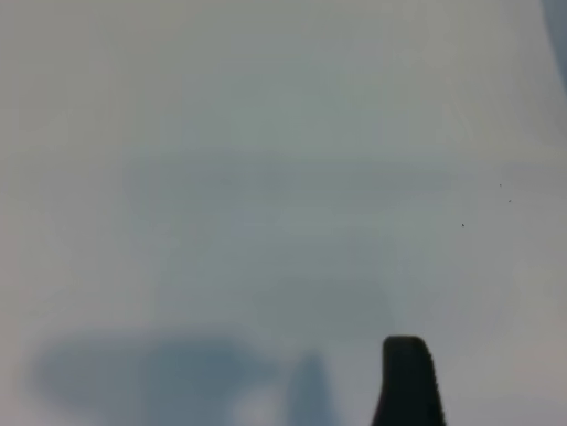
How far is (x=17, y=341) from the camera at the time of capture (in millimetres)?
243

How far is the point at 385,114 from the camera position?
295 millimetres

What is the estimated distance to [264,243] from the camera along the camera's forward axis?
0.26 meters

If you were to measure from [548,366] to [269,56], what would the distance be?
8.18 inches

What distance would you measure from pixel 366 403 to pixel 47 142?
7.80 inches

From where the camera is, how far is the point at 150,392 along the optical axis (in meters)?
0.23

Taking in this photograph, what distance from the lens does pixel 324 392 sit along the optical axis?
22.8 cm

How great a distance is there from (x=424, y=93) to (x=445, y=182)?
0.06 metres

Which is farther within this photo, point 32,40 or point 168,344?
point 32,40

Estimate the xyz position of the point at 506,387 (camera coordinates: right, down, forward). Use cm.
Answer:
(8.8, 6.9, 22.5)

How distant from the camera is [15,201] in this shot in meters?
0.28

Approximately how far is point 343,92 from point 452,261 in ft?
0.36

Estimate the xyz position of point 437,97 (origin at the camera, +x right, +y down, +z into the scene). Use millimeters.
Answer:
(82, -62, 299)

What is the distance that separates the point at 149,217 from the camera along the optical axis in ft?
0.88

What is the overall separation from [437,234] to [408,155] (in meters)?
0.04

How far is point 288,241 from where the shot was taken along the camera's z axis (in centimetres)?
26.1

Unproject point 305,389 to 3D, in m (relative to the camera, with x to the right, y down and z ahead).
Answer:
(0.009, 0.069, 0.229)

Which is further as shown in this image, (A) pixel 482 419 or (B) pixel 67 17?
(B) pixel 67 17

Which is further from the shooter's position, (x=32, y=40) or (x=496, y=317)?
(x=32, y=40)

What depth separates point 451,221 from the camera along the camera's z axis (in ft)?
0.86

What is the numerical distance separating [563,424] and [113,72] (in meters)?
0.27
